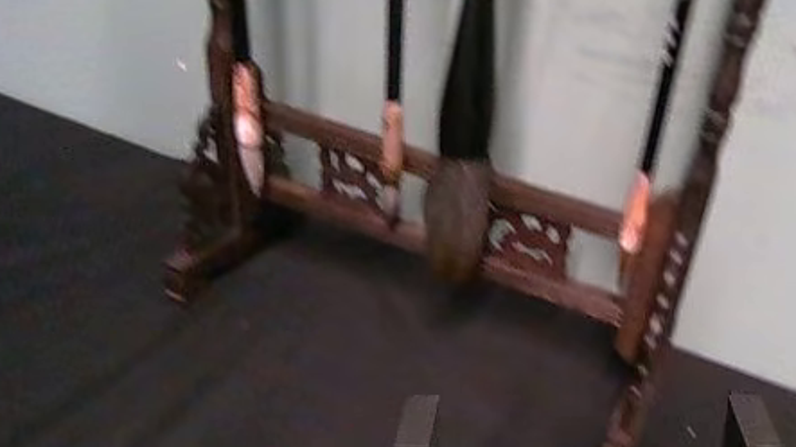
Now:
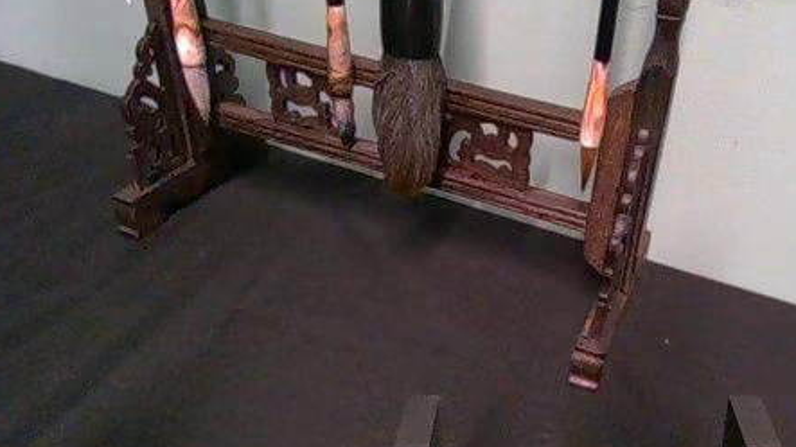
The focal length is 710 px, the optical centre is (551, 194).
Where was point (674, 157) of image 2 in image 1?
[704, 252]
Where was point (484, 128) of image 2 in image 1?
[526, 221]
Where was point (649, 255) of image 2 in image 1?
[674, 342]
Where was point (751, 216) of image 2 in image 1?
[777, 312]
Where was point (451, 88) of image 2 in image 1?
[497, 182]
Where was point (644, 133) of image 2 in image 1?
[682, 240]
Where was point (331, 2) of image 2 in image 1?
[390, 99]
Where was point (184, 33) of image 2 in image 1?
[243, 114]
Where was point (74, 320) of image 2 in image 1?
[123, 386]
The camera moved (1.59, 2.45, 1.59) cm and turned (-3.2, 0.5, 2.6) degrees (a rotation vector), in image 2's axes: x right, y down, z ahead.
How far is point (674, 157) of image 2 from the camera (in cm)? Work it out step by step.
Match in image 1: (704, 252)
Lens distortion: small
Without the rotation = (704, 252) rotated by (3.2, -0.5, -2.6) degrees = (699, 205)
Shift in y = 205 - 157 = 48 px
Pixels from centre = 205 - 194 = 11 px
Depth = (focal length × move down - pixels from centre × move ahead) / shift = (710 × 2.45 - 11 × 1.59) / 48 = (1739.5 - 17.49) / 48 = 1722.01 / 48 = 35.9 cm
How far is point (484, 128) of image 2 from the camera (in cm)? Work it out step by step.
Match in image 1: (526, 221)
Lens distortion: small
Without the rotation = (526, 221) rotated by (3.2, -0.5, -2.6) degrees = (520, 183)
Shift in y = 183 - 128 = 55 px
Pixels from centre = 183 - 194 = -11 px
Depth = (focal length × move down - pixels from centre × move ahead) / shift = (710 × 2.45 - (-11) × 1.59) / 55 = (1739.5 - (-17.49)) / 55 = 1756.99 / 55 = 31.9 cm
